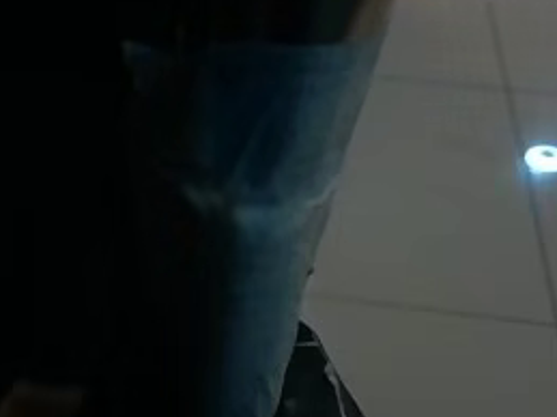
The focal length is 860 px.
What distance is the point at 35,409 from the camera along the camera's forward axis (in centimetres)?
77.6

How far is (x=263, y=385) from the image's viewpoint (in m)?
0.07

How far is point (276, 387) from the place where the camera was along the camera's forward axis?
0.07 metres

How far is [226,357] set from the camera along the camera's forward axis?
6.9 cm

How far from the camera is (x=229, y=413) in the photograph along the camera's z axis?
72 mm
